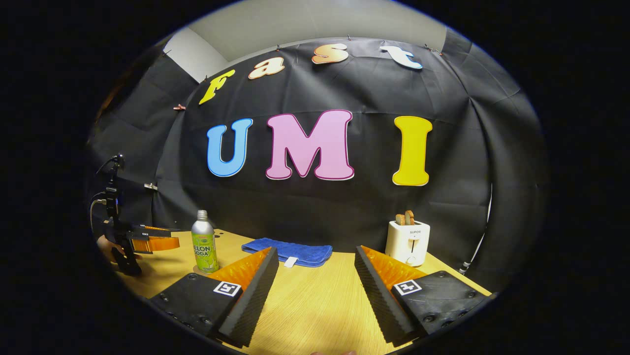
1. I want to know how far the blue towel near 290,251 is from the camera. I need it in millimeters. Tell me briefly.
The blue towel near 290,251 sits 591mm from the camera.
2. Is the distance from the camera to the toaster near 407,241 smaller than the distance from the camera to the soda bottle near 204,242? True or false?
false
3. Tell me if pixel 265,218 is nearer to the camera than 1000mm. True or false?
true
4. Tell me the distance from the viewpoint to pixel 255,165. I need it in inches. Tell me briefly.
Looking through the camera, pixel 255,165 is about 29.2in away.
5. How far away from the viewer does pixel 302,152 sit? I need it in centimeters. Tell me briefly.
The range from the camera to pixel 302,152 is 68.7cm.
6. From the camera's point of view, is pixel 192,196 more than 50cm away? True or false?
true
